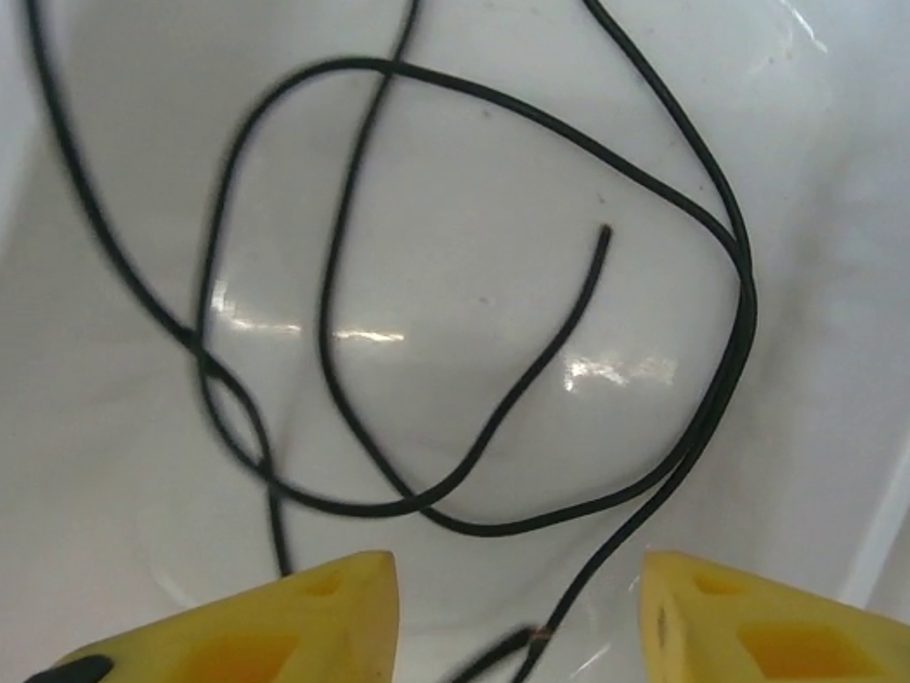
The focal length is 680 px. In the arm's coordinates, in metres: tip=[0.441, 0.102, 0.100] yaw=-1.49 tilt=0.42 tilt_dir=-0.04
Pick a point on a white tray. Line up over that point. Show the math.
White tray: pixel (864, 56)
Where the gripper would land: (498, 451)
Gap right in the image ≈ 0.090 m
Gap up in the image ≈ 0.099 m
Image right, in the arm's axes = (cos(yaw), sin(yaw)) = (cos(-1.49), sin(-1.49)) = (0.081, -0.997)
Image up, in the arm's axes = (-sin(yaw), cos(yaw)) = (0.997, 0.081)
Move = gap right × image right + gap up × image up = 0.090 × (0.081, -0.997) + 0.099 × (0.997, 0.081) = (0.106, -0.082) m
New position = tip + move = (0.441, 0.102) + (0.106, -0.082) = (0.547, 0.020) m
Distance to move = √(0.106² + (-0.082)²) = 0.134 m
Lined up already (within 0.02 m)? 0.134 ≥ 0.02, so no
